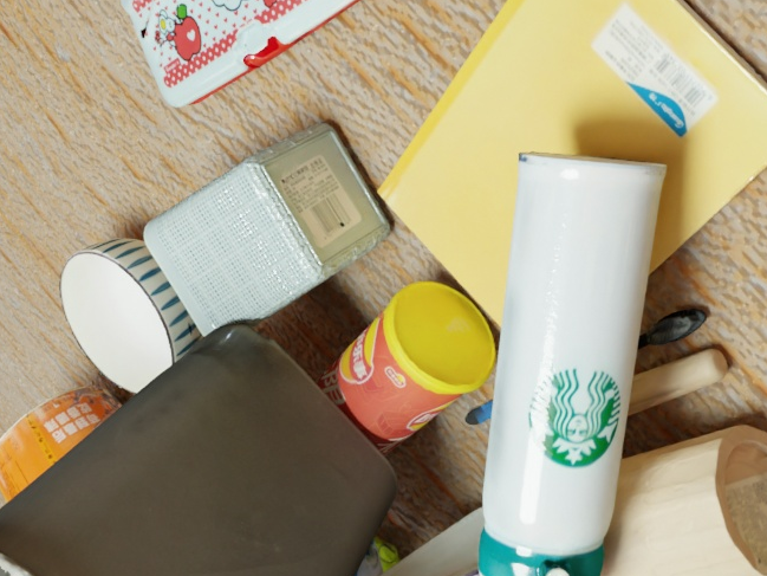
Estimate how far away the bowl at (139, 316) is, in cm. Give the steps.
Edge pixels: (83, 249), (162, 373)
Physical size ~ 10.8 cm
Size in pixels = sqrt((162 - 83)**2 + (373 - 249)**2) = 147 px
Focal length ~ 1080 px
Depth = focal length * physical size / size in pixels = 1080 * 10.8 / 147 = 79.3 cm
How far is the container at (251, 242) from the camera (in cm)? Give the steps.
Edge pixels: (173, 292), (363, 175)
Physical size ~ 13.4 cm
Size in pixels = sqrt((363 - 173)**2 + (292 - 175)**2) = 223 px
Depth = focal length * physical size / size in pixels = 1080 * 13.4 / 223 = 64.9 cm
